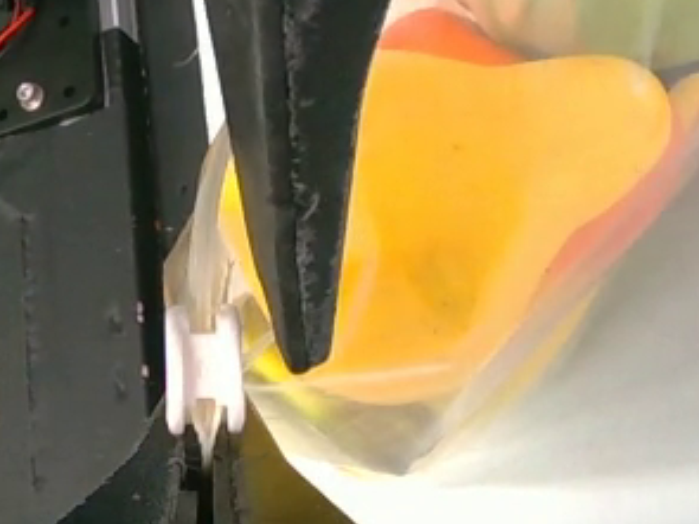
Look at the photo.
quick q: the spot at <610, 361> farther from cam than the spot at <50, 221>?
no
The spot at <183, 174> is how far from the camera? A rough figure will do. Reply in plain English.
Its depth is about 432 mm.
How distant is the spot at <50, 221> from the spot at <69, 361>? A rough figure will do. Reply in plain English.
Close to 70 mm.
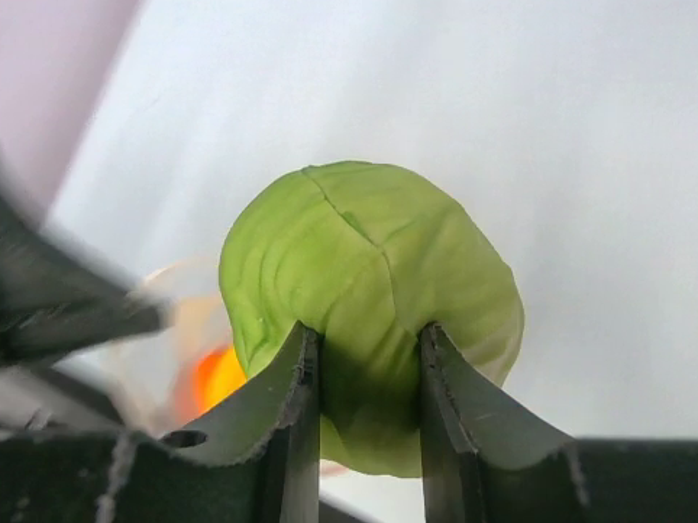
quick q: the spot at <659, 161> farther from cam than the spot at <374, 325>?
yes
The spot at <427, 67> is how far from the camera? A rough figure will do. Reply in plain English.
Its depth is about 536 mm.
How distant is the spot at <374, 325> from the spot at <687, 90>? A rough figure will do. Reply in plain English.
Close to 408 mm.
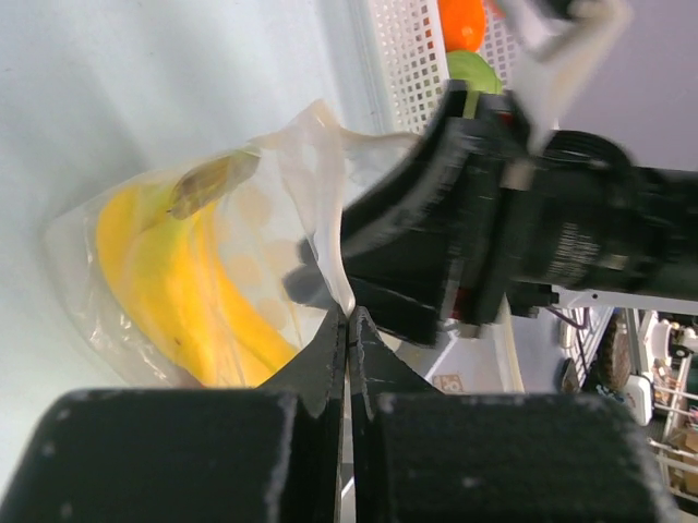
quick q: the spot at <567, 317> farther from cam than the spot at <196, 363>?
yes
The spot at <599, 90> is how far from the camera? A rough figure will do. Reply in plain English.
Its depth is about 625 mm.
How distant is the spot at <376, 356> from the spot at <196, 363>? A rough figure will do. Reply in plain English.
Close to 225 mm.
